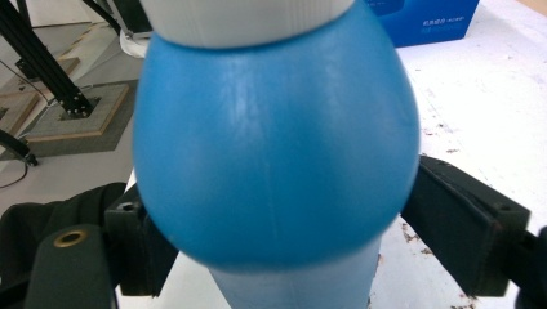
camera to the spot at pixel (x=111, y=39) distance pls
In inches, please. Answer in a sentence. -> The distance from the camera to the spot at pixel (x=111, y=39) is 86.4 in.
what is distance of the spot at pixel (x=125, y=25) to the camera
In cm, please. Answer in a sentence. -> The estimated depth of the spot at pixel (x=125, y=25) from the camera is 184.8 cm.
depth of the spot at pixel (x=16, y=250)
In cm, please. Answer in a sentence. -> The camera is separated from the spot at pixel (x=16, y=250) by 32.6 cm.
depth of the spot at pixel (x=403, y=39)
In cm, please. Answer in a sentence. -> The spot at pixel (x=403, y=39) lies at roughly 34.6 cm from the camera.
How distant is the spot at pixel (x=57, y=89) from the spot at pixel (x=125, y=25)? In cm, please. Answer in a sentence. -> Measured in 3D, the distance from the spot at pixel (x=125, y=25) to the spot at pixel (x=57, y=89) is 71.2 cm.
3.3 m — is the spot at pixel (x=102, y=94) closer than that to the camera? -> yes
